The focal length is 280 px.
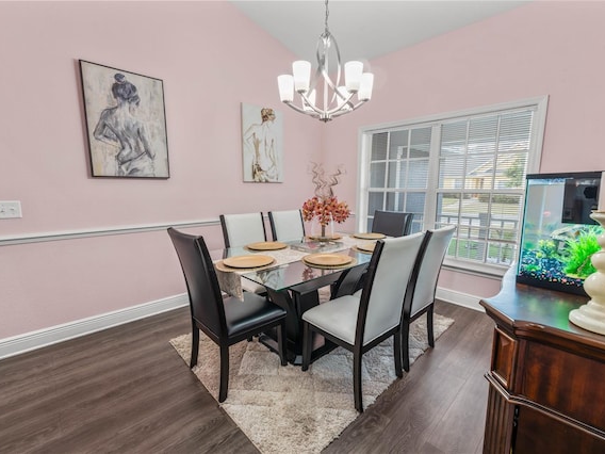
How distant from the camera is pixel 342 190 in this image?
3.96 m

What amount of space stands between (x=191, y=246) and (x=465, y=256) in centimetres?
281

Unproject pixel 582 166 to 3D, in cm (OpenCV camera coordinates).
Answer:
(222, -48, 214)

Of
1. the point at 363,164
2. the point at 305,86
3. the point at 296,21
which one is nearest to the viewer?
the point at 305,86

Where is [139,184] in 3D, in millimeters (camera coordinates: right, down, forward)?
(-1476, -382, 2579)

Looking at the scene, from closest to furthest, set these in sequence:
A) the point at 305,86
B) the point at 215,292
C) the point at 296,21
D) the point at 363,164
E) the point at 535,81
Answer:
the point at 215,292, the point at 305,86, the point at 535,81, the point at 296,21, the point at 363,164

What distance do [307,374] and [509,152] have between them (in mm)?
2673

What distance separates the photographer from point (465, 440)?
138cm

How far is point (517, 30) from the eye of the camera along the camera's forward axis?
2.37m

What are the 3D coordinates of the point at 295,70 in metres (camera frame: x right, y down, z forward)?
(-0.04, -1.05, 1.87)

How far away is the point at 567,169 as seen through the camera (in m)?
2.23

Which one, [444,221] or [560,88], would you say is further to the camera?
[444,221]

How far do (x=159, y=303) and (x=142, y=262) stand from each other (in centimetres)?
44

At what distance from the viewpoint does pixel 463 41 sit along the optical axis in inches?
105

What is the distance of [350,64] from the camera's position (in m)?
1.84

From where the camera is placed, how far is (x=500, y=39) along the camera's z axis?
8.10ft

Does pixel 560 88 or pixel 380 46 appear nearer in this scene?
pixel 560 88

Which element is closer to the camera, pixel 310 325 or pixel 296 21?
pixel 310 325

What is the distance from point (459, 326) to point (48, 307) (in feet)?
11.2

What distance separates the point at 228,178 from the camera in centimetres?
318

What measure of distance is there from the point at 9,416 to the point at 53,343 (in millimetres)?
772

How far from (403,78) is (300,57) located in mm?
1386

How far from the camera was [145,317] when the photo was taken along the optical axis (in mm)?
2697
